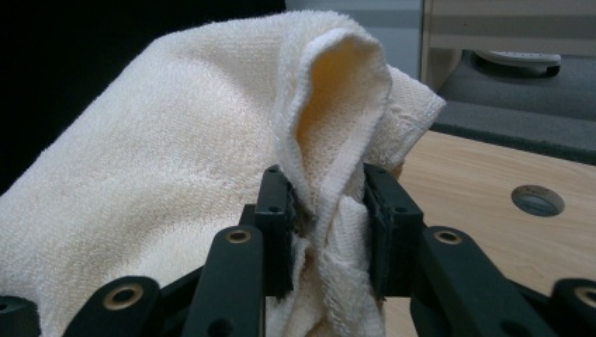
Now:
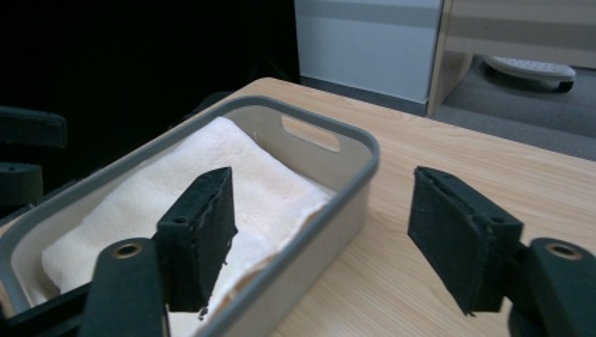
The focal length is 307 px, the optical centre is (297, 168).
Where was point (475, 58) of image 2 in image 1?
[466, 49]
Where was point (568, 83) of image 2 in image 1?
[554, 68]
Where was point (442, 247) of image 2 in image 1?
on the gripper
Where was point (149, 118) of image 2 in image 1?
hidden
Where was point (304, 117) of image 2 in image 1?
hidden
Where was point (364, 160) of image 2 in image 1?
hidden
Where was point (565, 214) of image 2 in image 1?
[486, 191]
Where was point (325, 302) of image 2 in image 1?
hidden
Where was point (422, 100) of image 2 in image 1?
hidden
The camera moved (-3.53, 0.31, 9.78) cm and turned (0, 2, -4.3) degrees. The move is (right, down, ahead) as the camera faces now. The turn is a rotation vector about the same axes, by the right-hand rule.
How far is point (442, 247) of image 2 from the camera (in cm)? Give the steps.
Match in image 1: it moves with the camera, so can't triangulate
Depth by eye ≈ 8.2 cm
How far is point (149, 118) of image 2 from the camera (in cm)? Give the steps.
Match in image 1: hidden, so can't triangulate
Depth by eye ≈ 106.5 cm
